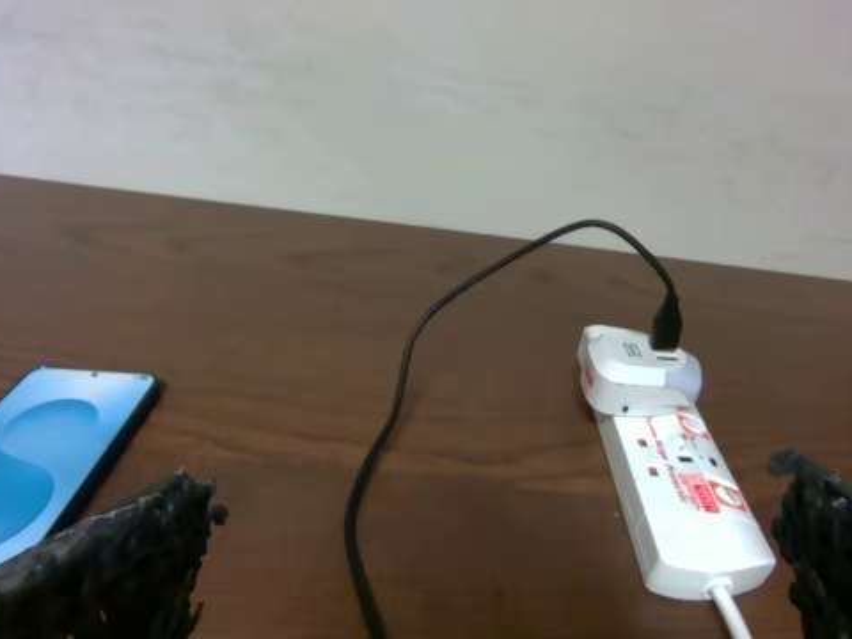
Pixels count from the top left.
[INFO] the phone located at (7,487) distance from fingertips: 27.9 cm
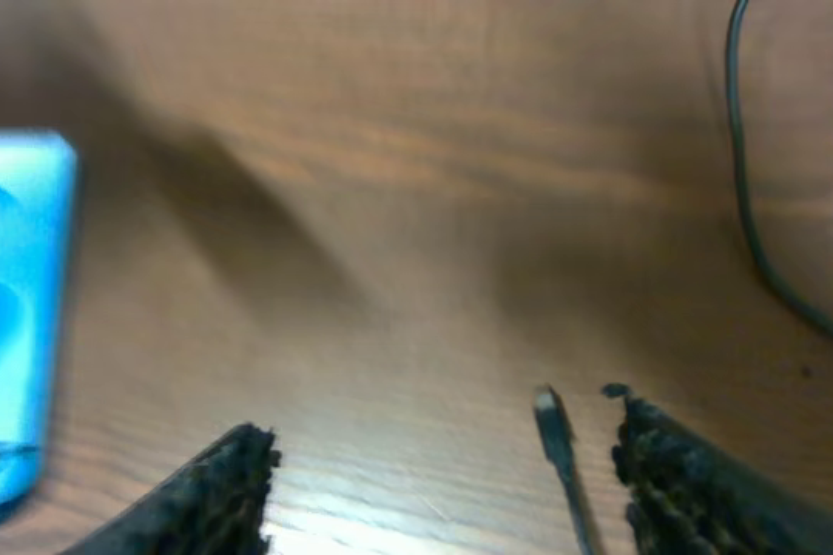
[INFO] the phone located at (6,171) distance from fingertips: 31.6 cm
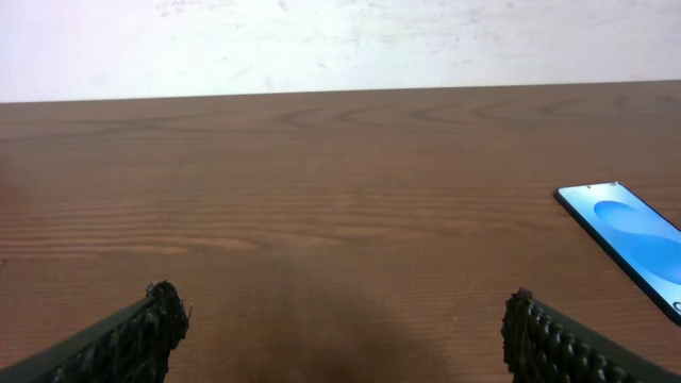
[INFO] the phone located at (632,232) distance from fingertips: 32.4 cm
